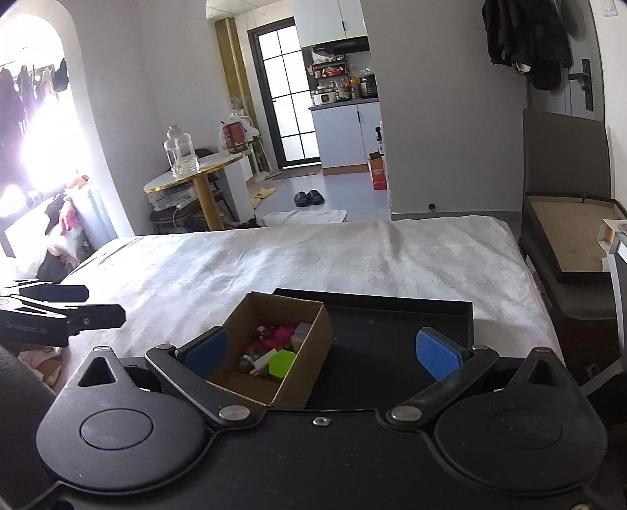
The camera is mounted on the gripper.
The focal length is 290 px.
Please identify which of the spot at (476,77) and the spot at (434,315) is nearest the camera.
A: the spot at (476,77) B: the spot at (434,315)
B: the spot at (434,315)
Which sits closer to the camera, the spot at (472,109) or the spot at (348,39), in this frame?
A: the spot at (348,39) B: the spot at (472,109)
B: the spot at (472,109)
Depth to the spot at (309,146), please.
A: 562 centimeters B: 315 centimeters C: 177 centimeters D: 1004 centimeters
B: 315 centimeters
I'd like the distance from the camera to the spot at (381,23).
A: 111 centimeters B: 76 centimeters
A: 111 centimeters
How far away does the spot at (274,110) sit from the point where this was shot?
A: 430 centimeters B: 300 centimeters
B: 300 centimeters
